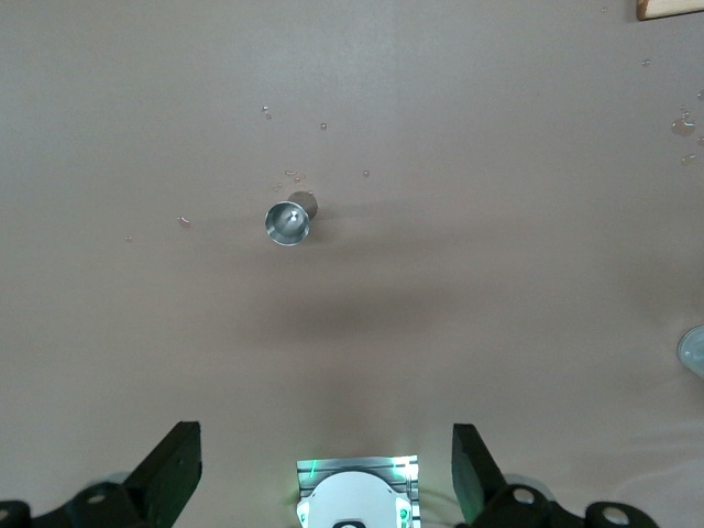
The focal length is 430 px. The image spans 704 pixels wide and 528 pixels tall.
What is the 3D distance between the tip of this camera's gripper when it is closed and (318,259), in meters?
0.430

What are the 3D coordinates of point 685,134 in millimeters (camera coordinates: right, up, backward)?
(415, 168, -531)

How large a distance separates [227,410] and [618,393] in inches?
23.71

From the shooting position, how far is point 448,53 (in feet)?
1.665

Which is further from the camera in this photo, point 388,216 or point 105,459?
point 105,459

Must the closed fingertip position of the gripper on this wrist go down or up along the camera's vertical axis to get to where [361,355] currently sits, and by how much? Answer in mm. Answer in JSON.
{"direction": "down", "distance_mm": 67}

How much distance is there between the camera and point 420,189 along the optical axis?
556mm

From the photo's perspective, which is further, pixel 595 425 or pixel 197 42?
pixel 595 425

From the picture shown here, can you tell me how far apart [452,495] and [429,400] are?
0.189m

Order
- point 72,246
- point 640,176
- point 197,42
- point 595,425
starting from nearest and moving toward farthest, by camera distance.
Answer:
1. point 197,42
2. point 640,176
3. point 72,246
4. point 595,425

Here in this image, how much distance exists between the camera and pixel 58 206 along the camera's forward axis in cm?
56.8

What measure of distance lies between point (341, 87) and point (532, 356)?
18.19 inches

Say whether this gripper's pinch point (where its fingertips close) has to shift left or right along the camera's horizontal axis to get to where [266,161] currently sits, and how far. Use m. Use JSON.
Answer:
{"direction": "left", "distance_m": 0.105}

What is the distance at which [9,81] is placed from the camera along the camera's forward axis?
1.714 ft

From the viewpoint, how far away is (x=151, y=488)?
11.5 cm

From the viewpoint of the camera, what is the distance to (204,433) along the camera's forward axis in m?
0.675

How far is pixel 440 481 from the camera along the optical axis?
695 millimetres

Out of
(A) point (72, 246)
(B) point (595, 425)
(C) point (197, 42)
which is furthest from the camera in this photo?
(B) point (595, 425)

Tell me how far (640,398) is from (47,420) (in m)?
0.927

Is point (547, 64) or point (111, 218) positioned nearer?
point (547, 64)

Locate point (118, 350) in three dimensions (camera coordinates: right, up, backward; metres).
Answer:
(-0.356, -0.123, -0.632)

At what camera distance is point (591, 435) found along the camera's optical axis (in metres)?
0.665

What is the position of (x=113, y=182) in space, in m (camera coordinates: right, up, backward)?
(-0.320, 0.114, -0.558)

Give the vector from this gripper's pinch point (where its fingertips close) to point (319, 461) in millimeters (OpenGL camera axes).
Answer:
(-49, -251, -523)

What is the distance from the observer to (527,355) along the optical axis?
626mm

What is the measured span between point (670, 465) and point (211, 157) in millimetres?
841

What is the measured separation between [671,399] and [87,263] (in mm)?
885
